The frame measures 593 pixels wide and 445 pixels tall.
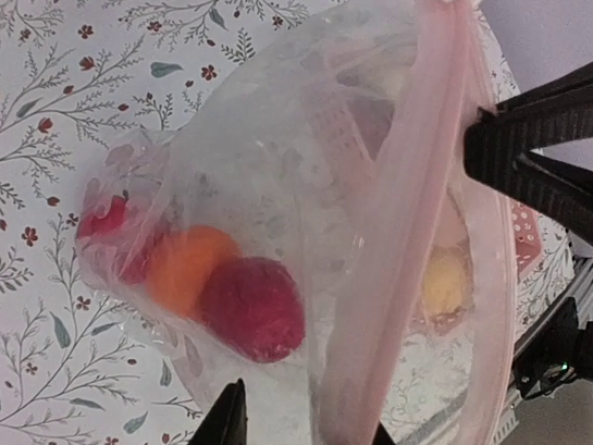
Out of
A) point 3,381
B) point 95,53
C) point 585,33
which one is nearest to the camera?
point 3,381

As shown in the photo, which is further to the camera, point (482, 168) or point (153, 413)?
point (153, 413)

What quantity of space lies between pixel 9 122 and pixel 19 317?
18.5cm

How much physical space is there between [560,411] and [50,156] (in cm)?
87.0

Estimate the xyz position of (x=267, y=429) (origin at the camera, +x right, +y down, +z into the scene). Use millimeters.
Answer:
(-29, 209, 335)

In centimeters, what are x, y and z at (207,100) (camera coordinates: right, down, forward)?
(-8.7, -11.9, 34.3)

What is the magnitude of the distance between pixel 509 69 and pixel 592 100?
0.626m

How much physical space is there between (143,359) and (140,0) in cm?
36.6

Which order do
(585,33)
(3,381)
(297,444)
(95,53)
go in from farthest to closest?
(585,33) → (297,444) → (95,53) → (3,381)

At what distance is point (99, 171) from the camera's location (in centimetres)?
30.4

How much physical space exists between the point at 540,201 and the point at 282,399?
0.314m

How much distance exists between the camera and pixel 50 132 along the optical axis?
289 mm

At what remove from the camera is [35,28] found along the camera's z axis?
28.4cm

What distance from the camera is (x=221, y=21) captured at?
1.168ft

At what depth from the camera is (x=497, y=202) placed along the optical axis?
108 millimetres

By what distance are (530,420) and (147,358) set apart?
0.595m

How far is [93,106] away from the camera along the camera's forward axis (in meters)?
0.305

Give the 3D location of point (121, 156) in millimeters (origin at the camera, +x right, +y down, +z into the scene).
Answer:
(-162, -61, 313)

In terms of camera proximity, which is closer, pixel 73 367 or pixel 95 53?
pixel 73 367

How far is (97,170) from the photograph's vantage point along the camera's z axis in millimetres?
304

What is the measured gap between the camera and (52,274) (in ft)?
0.927

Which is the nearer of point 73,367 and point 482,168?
point 482,168

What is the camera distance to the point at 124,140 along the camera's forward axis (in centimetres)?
31.5
